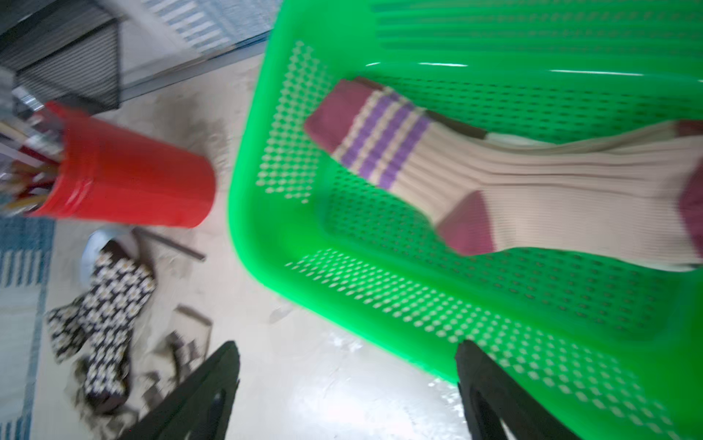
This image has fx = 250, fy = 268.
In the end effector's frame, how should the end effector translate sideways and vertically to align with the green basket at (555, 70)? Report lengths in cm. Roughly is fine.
Right 18 centimetres, then up 10 centimetres.

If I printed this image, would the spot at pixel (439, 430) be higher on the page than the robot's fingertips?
No.

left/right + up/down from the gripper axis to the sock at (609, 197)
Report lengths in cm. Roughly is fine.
Right 19 centimetres, then up 2 centimetres.

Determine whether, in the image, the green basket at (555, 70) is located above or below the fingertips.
Above.

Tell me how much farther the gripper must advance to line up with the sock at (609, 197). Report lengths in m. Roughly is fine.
0.11 metres.

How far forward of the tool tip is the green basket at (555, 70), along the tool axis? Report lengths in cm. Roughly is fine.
19 centimetres.

